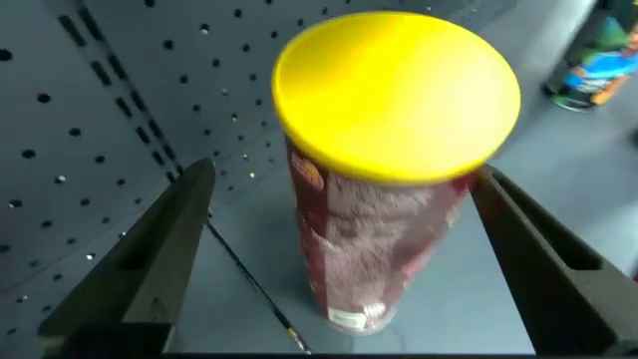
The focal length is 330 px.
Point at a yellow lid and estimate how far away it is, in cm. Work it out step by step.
Location: (397, 91)
Edges: (274, 97), (519, 97)
Apparent size = 519 − 274 = 245 px
True size ≈ 7.2 cm
Distance from the camera = focal length × true size / apparent size = 330 × 7.2 / 245 = 9.7 cm
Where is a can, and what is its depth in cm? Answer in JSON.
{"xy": [377, 74], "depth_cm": 10.3}
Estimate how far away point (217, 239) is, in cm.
29.8
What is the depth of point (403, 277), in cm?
15.9
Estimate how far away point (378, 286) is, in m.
0.159
